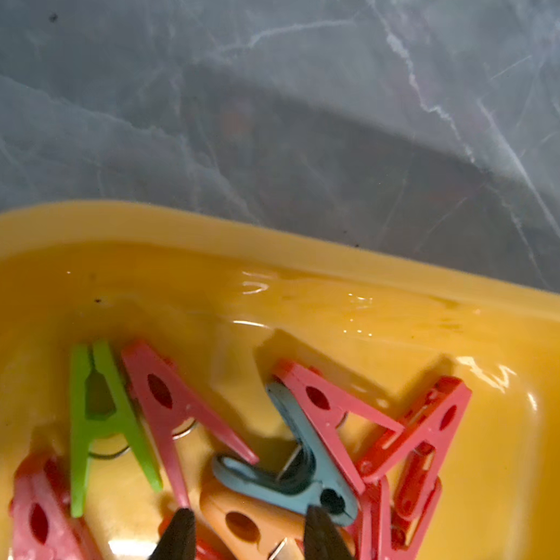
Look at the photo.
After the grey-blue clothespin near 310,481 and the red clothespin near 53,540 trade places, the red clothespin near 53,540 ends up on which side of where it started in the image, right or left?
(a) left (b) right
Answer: b
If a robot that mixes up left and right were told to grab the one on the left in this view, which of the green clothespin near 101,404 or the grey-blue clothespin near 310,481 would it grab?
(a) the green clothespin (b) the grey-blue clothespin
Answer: b
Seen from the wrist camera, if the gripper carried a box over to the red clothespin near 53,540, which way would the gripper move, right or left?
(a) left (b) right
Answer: a
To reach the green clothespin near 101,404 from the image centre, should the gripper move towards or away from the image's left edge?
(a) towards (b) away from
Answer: a
